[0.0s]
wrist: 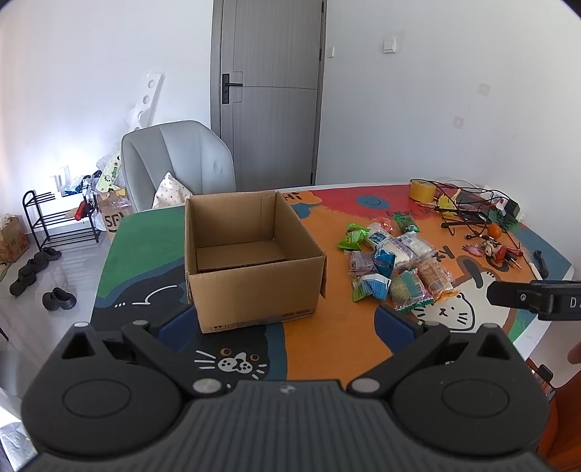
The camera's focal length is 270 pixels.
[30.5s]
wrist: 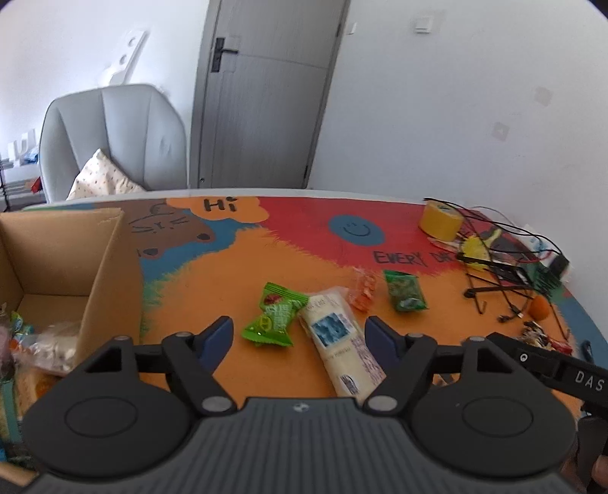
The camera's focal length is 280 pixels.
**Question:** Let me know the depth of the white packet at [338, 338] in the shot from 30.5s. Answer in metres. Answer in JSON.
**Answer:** {"answer_m": 0.232}

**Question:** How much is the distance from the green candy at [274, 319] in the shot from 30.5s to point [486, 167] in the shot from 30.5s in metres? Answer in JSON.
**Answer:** {"answer_m": 0.859}

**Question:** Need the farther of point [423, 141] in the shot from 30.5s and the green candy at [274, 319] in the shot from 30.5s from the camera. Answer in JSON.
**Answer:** {"answer": "point [423, 141] in the shot from 30.5s"}

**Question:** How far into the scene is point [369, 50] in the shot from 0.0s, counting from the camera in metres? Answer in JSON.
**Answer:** {"answer_m": 1.279}

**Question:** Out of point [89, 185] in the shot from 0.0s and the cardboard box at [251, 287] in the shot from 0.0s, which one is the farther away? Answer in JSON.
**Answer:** {"answer": "point [89, 185] in the shot from 0.0s"}

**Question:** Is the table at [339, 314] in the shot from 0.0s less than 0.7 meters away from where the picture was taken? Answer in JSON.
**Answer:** {"answer": true}

